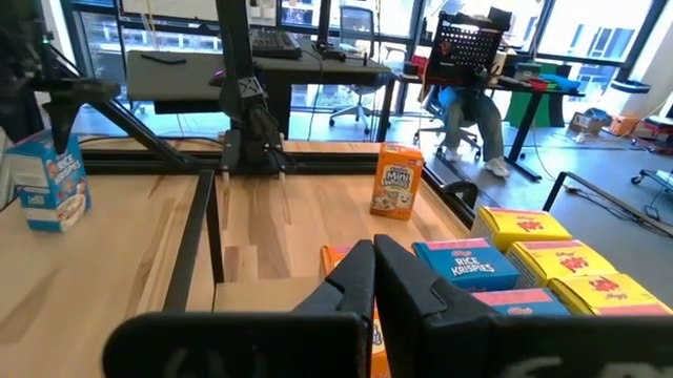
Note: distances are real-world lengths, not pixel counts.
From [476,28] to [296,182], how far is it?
207.3 centimetres

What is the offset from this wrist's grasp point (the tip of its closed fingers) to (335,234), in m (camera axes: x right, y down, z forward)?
(-0.021, 0.053, 0.438)

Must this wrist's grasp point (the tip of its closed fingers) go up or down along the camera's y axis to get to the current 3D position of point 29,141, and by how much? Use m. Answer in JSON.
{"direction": "up", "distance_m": 0.079}

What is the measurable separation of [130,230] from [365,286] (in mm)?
531

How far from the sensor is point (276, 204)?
1.985 ft

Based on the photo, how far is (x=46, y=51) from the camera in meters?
0.395

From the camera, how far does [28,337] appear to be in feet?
1.106

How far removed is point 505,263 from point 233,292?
0.266 meters

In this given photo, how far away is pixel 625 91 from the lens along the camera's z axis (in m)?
4.477

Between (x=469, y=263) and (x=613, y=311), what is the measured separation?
93 mm

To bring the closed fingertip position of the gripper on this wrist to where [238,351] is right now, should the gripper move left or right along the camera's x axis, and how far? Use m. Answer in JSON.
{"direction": "left", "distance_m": 0.022}

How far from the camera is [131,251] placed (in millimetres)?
458

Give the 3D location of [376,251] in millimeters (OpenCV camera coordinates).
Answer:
(9, 16, 91)

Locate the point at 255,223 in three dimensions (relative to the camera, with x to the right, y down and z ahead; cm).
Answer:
(-14.0, 5.4, 54.8)

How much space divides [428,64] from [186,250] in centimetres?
235.8

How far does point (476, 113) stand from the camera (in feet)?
10.474

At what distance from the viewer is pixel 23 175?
1.421ft

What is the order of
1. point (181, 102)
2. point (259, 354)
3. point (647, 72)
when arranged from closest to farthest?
point (259, 354)
point (181, 102)
point (647, 72)

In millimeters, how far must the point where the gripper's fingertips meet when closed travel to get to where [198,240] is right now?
155

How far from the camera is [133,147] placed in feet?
2.337

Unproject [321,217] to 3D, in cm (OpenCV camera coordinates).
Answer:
(-3.6, 4.8, 58.1)

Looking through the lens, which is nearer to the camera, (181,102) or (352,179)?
(352,179)

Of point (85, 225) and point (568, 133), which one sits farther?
point (568, 133)

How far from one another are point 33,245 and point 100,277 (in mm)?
122

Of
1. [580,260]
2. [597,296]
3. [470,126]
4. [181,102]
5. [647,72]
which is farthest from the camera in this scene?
[647,72]

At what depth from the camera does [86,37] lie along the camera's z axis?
325.5 centimetres
